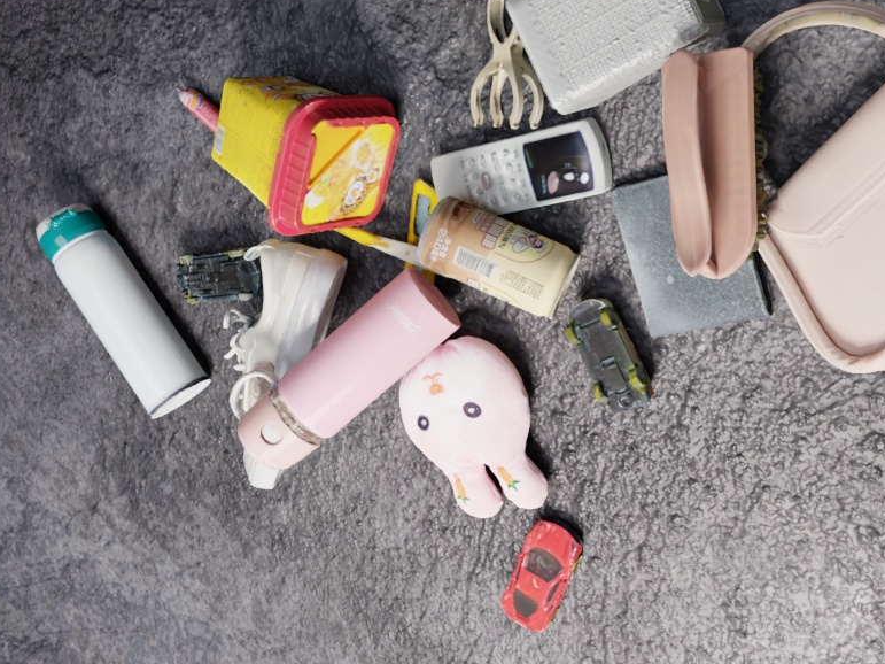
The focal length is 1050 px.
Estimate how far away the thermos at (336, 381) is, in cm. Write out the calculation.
Edge pixels: (250, 457), (439, 291)
Physical span across the line of sight ~ 20.7 cm
Span in pixels = sqrt((439 - 250)**2 + (457 - 291)**2) = 252 px
Distance from the camera = focal length * physical span / span in pixels = 1050 * 20.7 / 252 = 86.2 cm
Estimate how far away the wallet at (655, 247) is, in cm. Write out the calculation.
Edge pixels: (663, 176), (706, 329)
Physical span across the line of sight ~ 11.6 cm
Span in pixels = sqrt((706 - 663)**2 + (329 - 176)**2) = 159 px
Distance from the camera = focal length * physical span / span in pixels = 1050 * 11.6 / 159 = 76.6 cm
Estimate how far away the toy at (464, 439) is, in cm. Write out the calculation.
Edge pixels: (448, 339), (488, 519)
Physical span across the line of sight ~ 15.3 cm
Span in pixels = sqrt((488 - 448)**2 + (519 - 339)**2) = 184 px
Distance from the camera = focal length * physical span / span in pixels = 1050 * 15.3 / 184 = 87.3 cm
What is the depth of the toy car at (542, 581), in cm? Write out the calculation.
Edge pixels: (561, 525), (520, 625)
Physical span across the line of sight ~ 9.2 cm
Span in pixels = sqrt((561 - 520)**2 + (625 - 525)**2) = 108 px
Distance from the camera = focal length * physical span / span in pixels = 1050 * 9.2 / 108 = 89.4 cm
